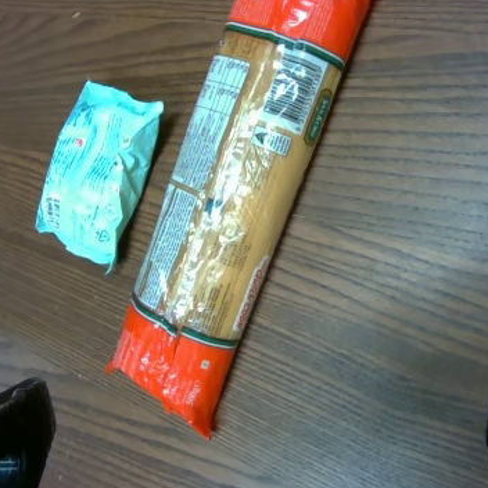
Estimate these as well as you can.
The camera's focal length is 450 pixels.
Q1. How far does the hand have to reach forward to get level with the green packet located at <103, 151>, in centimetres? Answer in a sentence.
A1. Along where the gripper points, the separation between its tips and the green packet located at <103, 151> is 24.3 cm.

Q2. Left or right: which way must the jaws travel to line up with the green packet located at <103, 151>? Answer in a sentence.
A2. Compared with the jaws, the green packet located at <103, 151> is off to the left.

